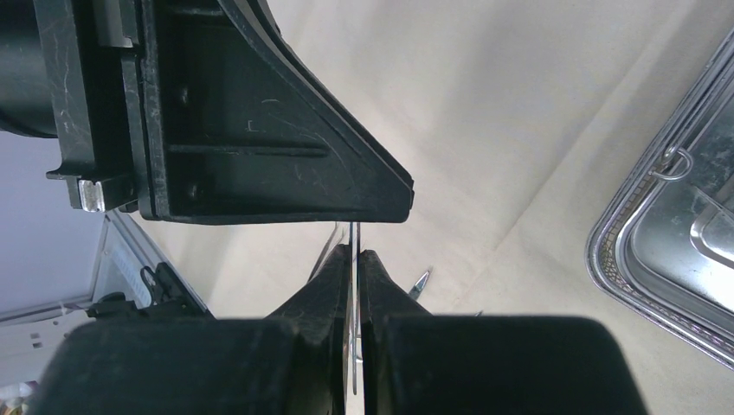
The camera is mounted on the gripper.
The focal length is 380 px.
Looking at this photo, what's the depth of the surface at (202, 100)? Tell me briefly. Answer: Roughly 11.8 centimeters.
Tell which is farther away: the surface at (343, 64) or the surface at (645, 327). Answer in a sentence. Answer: The surface at (343, 64) is deeper.
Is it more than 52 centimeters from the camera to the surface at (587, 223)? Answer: no
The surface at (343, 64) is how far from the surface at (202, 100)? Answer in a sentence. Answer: I'd say 28.2 centimeters.
